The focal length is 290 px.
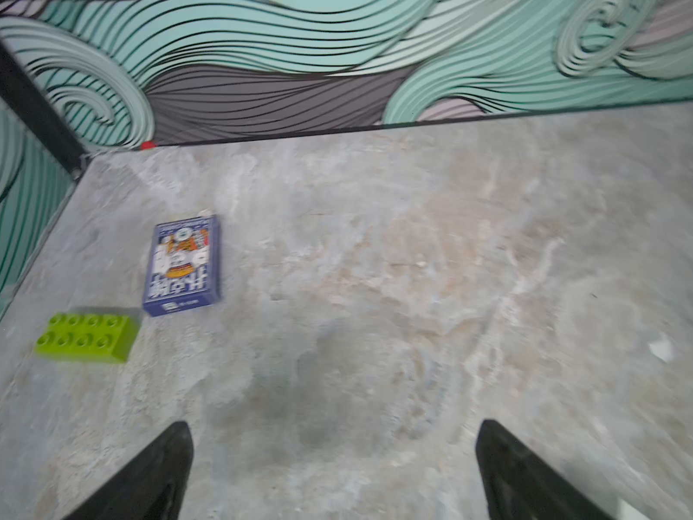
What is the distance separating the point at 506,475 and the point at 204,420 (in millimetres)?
206

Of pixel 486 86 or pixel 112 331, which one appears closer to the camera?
pixel 112 331

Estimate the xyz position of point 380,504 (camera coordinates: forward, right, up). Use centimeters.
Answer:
(18.3, 2.1, -14.5)

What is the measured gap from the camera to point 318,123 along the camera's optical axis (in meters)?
0.421

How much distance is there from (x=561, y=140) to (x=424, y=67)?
0.196m

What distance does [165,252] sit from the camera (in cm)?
27.5

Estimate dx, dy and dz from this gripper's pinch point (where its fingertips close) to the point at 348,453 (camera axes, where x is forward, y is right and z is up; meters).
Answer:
(0.104, 0.006, -0.073)

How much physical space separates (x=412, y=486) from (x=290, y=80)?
420 millimetres

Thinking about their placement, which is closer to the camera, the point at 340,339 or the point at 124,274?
the point at 340,339

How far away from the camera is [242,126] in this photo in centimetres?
41.1

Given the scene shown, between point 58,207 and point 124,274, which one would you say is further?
point 58,207

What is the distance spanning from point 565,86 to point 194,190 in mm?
532

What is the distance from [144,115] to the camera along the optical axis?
0.388 metres

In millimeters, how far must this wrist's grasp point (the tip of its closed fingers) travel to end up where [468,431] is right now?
155

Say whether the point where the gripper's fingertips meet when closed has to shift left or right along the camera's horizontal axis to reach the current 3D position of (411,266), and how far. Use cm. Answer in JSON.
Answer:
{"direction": "right", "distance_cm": 6.6}

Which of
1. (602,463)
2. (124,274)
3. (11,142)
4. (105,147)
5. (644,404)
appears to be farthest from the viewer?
(105,147)

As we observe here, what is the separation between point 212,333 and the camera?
24.7 cm

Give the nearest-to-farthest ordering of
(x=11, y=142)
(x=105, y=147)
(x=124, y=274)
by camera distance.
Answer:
(x=124, y=274), (x=11, y=142), (x=105, y=147)

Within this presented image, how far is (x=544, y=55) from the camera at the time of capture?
1.329 feet

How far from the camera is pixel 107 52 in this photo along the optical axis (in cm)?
33.7

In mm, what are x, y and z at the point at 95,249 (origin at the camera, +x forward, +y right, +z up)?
(304, -273, 11)

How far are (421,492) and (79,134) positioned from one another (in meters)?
0.560

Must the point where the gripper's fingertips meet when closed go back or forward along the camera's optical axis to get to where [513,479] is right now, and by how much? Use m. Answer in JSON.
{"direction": "back", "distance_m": 0.018}

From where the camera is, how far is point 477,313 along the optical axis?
0.839 ft

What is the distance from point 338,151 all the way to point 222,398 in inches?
11.76

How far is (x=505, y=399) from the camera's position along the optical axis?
0.715 feet

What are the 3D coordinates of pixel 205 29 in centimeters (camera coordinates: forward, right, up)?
(33.5, -16.3, 25.0)
